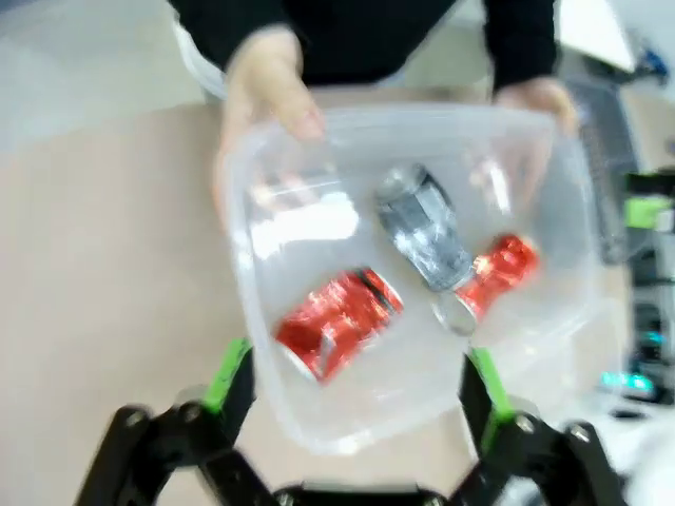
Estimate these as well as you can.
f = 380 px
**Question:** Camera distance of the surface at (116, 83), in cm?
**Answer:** That's 108.4 cm.

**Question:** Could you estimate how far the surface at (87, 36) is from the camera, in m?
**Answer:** Maybe 1.035 m.

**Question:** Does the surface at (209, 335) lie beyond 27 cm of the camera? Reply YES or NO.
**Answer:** YES

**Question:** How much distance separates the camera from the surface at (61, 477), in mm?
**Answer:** Around 295 mm.

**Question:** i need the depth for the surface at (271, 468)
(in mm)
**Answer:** Around 389 mm.

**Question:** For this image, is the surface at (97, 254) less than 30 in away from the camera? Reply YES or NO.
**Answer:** YES

